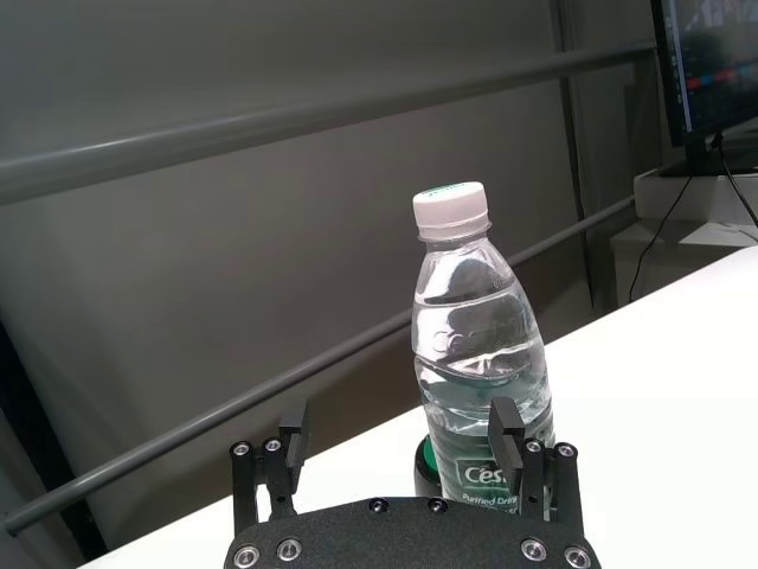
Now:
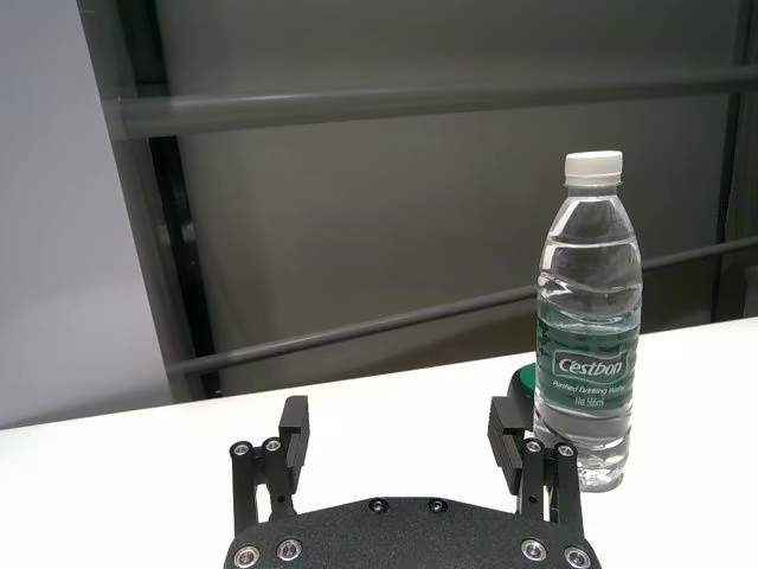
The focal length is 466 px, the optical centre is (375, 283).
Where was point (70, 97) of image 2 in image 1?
out of view
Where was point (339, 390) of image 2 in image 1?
[210, 522]
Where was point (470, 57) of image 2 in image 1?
[305, 73]
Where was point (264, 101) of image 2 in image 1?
[43, 163]
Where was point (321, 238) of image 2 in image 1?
[177, 303]
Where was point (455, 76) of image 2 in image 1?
[292, 95]
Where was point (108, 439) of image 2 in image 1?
out of view
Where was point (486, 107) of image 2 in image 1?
[329, 126]
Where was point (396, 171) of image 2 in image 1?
[249, 209]
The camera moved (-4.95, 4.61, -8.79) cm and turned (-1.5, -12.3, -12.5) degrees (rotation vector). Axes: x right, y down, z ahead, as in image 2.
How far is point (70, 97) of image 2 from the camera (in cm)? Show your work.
Same point in image 1: out of view, so can't triangulate
Depth by eye: about 40.9 cm
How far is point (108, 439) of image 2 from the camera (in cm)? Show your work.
Same point in image 1: out of view, so can't triangulate
Depth by eye: about 42.9 cm
